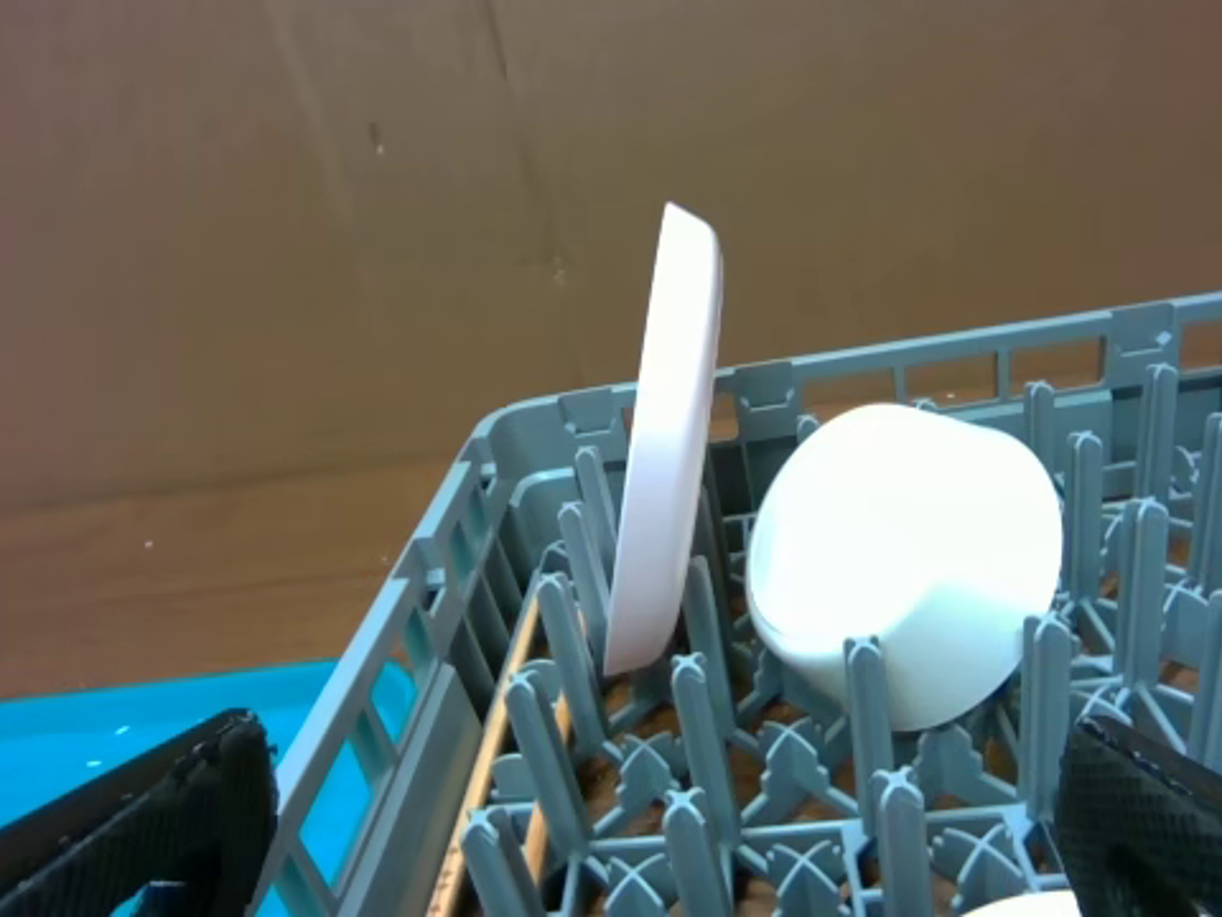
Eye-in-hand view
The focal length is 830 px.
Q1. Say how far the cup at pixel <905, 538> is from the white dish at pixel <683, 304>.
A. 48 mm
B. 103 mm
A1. B. 103 mm

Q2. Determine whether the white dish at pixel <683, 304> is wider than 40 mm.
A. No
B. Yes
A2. A. No

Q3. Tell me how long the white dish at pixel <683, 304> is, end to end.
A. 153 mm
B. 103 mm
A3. A. 153 mm

